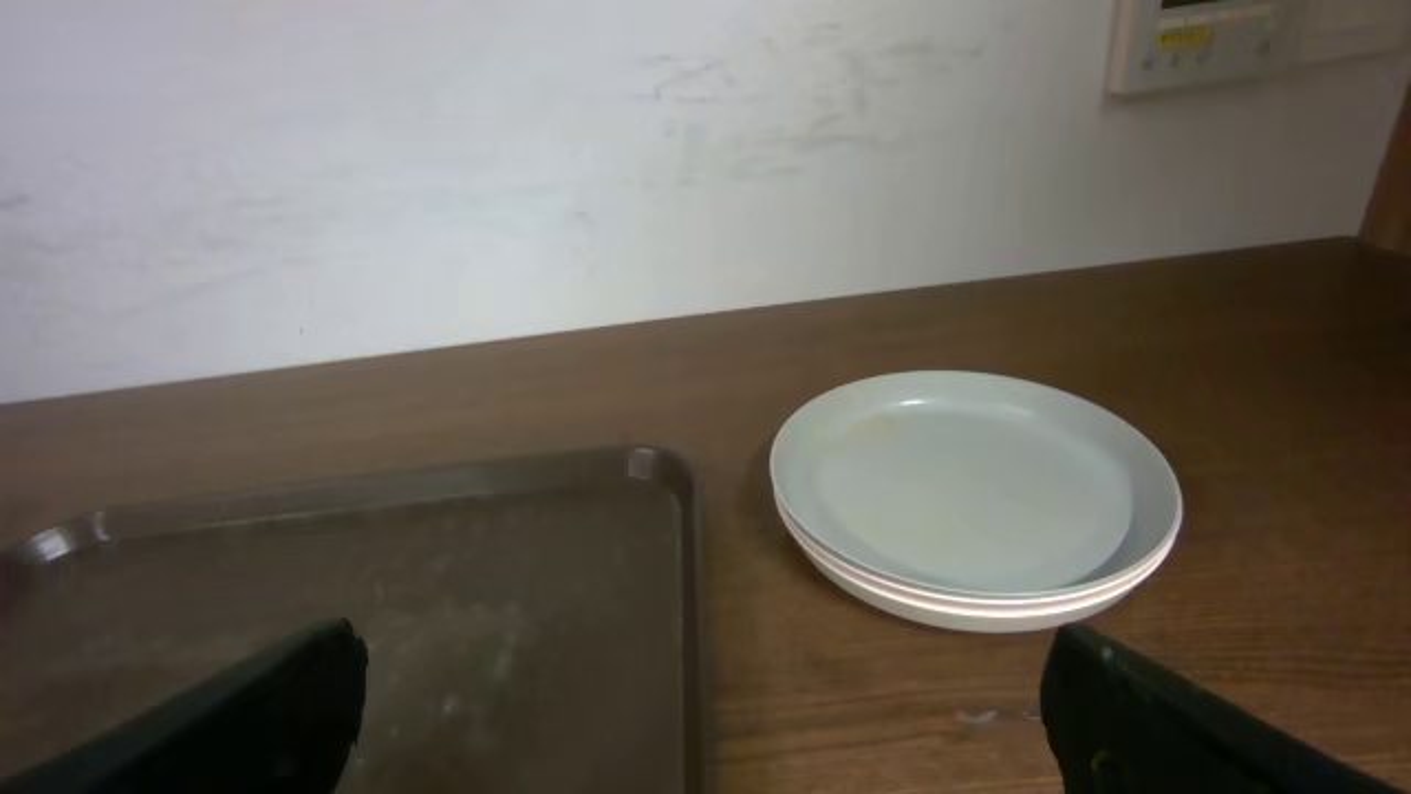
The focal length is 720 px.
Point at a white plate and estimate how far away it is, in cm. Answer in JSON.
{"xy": [962, 477], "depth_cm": 37.9}
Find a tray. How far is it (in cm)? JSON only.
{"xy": [501, 570], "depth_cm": 36.7}
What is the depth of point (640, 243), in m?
0.603
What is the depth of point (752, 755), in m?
0.264
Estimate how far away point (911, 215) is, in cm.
60.0
